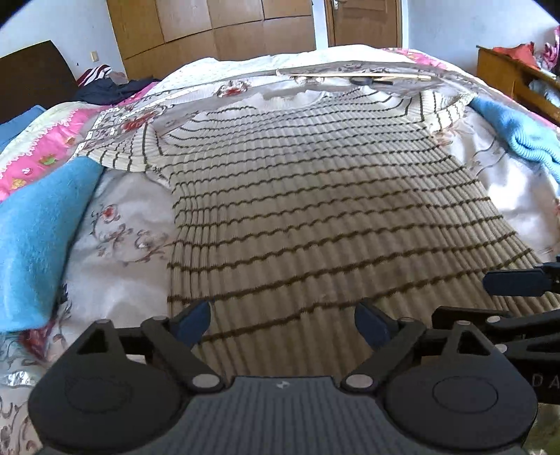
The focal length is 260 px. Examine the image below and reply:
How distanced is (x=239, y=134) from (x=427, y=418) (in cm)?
37.7

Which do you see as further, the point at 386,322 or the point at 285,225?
the point at 285,225

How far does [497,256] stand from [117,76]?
188.1 cm

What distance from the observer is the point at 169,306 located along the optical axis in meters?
0.160

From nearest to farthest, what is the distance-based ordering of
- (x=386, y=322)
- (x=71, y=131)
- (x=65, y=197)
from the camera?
(x=386, y=322) → (x=65, y=197) → (x=71, y=131)

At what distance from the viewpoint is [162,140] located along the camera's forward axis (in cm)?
36.4

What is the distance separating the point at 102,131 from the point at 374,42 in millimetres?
2731

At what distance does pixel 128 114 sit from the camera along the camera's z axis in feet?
1.889

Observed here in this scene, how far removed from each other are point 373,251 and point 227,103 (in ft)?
1.646

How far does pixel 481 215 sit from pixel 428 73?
2.066ft

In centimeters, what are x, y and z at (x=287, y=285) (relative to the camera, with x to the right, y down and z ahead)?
(0.3, 2.9, 17.0)

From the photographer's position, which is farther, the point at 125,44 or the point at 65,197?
the point at 125,44

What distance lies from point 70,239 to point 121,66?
2.106m

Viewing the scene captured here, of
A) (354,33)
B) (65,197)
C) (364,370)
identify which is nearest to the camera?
(364,370)

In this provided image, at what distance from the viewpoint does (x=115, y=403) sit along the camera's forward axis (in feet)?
0.140

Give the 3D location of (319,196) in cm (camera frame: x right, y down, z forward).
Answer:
(3.4, -4.2, 23.3)

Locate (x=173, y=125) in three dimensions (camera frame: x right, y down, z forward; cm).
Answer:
(-22.6, -24.2, 47.0)

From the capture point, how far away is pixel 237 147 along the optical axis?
0.320 meters

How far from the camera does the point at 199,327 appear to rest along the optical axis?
12.3 centimetres

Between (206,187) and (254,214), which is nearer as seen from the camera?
(254,214)

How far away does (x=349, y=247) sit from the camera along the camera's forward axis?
186 mm

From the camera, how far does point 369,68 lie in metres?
0.607

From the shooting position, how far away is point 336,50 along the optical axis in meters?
0.836
